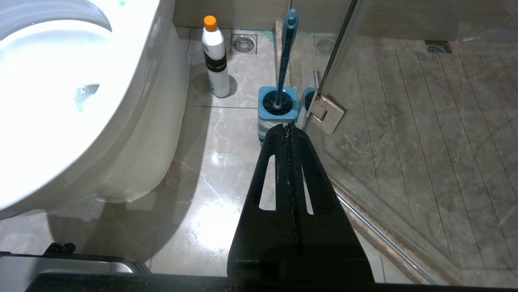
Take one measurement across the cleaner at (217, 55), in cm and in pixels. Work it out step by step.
Actual size ~ 5.5 cm
Edge pixels: (205, 57), (225, 54)
Size in the image = sqrt((225 - 205)**2 + (57 - 54)**2) = 20 px
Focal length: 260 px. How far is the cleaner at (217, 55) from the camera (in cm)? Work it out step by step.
Distance = focal length * actual size / size in the image = 260 * 5.5 / 20 = 71.5 cm
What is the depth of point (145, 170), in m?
0.589
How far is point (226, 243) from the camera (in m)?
0.654
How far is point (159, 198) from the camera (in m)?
0.694
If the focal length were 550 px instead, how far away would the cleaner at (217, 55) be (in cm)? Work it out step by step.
Distance = focal length * actual size / size in the image = 550 * 5.5 / 20 = 151.2 cm
